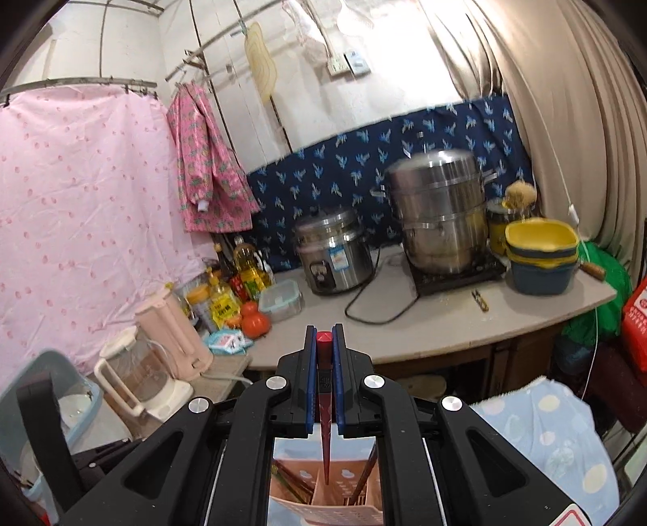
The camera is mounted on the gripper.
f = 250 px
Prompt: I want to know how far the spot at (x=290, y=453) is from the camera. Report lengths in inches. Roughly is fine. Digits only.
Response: 14

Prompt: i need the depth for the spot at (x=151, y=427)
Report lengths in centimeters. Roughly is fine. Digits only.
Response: 43

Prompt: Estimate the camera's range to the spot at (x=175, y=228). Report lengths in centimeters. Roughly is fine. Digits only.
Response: 93

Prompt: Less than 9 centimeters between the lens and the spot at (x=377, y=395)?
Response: yes

